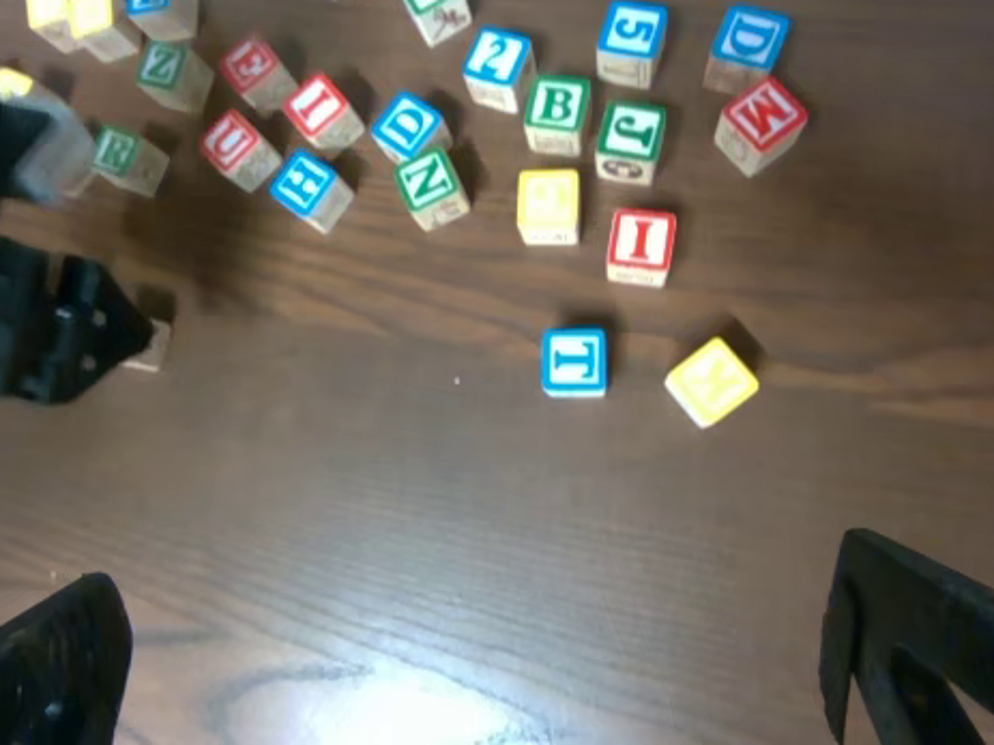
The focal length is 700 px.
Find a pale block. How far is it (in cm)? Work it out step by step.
Pixel: (550, 187)
Edge pixels: (548, 170), (548, 243)
Size in pixels = 243 - 170 = 73 px
Actual size ≈ 3.7 cm
Depth = focal length · actual size / size in pixels = 700 · 3.7 / 73 = 35.5 cm
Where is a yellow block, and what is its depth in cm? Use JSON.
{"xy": [91, 5], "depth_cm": 44.0}
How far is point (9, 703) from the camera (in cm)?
7.3
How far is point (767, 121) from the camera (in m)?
0.334
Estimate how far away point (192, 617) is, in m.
0.393
